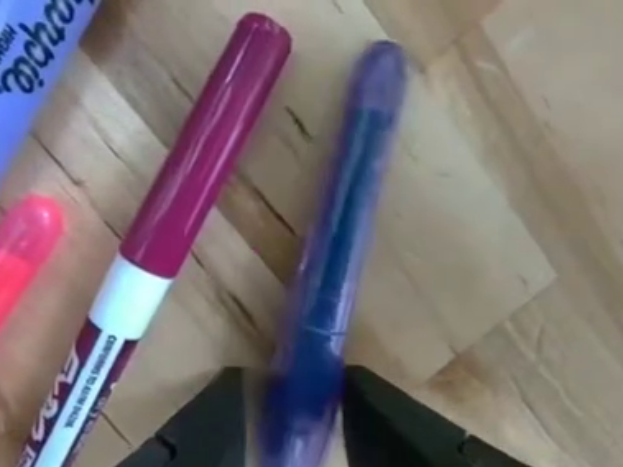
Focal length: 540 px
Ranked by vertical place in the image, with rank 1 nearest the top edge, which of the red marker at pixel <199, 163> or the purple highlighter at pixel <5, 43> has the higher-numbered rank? The red marker.
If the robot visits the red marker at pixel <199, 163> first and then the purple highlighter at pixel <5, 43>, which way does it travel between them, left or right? Left.
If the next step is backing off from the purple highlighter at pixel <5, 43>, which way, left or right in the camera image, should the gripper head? Right.
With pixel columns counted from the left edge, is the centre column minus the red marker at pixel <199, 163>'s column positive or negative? Positive.
